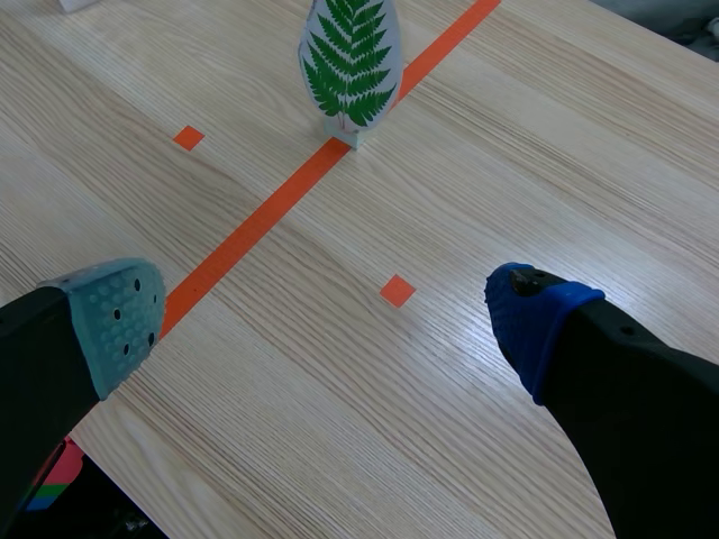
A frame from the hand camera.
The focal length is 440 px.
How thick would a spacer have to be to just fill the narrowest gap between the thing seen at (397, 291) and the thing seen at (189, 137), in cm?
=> Approx. 20.0cm.
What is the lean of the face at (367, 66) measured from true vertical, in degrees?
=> Approx. 20°.
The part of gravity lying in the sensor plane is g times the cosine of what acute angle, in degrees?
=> Approx. 67°.
